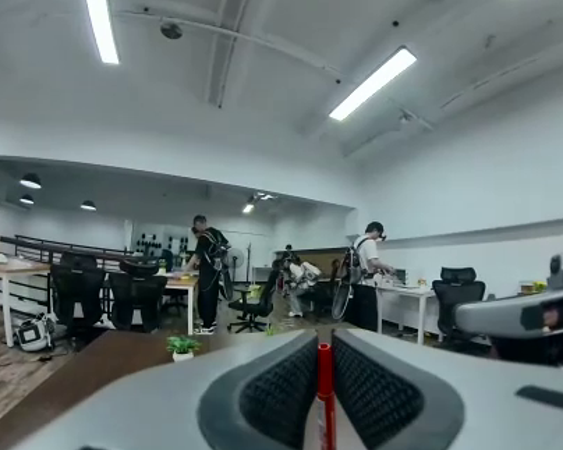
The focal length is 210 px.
- How far is the surface at (364, 119) from me, looking through this camera? Answer in m. A rough figure will do. Answer in JSON.
- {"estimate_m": 3.0}
- Let me know the depth of the surface at (350, 191). Answer in m. A rough figure will do. Answer in JSON.
- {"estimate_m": 3.8}
- Okay, how far behind the surface at (183, 99) does the surface at (301, 121) sit? Answer in m. A rough figure will do. Answer in JSON.
- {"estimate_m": 0.5}
- what is distance of the surface at (350, 277) to the camera
Answer in m. A rough figure will do. Answer in JSON.
- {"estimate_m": 2.3}
- am i right that the surface at (371, 188) is further from camera than the surface at (326, 42)
Answer in JSON.
- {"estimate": true}
- So how far is the surface at (326, 42) from the surface at (350, 191)? Answer in m. A rough figure will do. Answer in JSON.
- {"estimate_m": 2.6}
- what is distance between the surface at (364, 119) and the surface at (371, 188)
Answer in m. A rough figure will do. Answer in JSON.
- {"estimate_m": 1.3}
